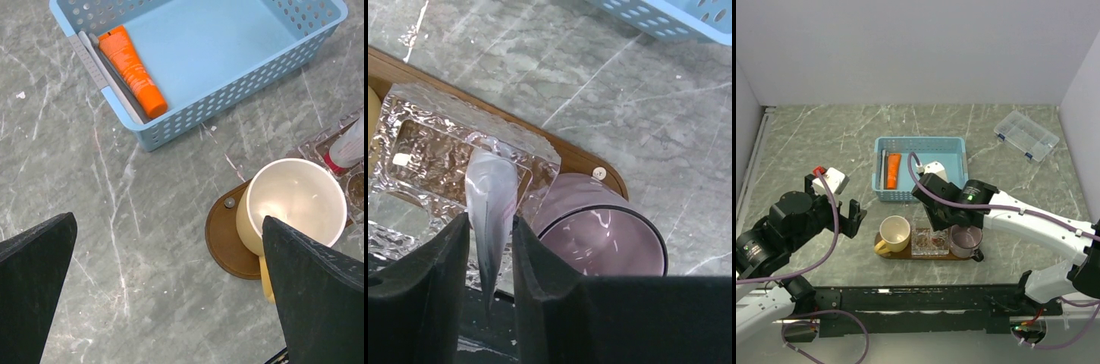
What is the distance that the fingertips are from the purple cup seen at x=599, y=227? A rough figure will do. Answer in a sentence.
The straight-line distance between the gripper tips and the purple cup seen at x=599, y=227 is 6 inches.
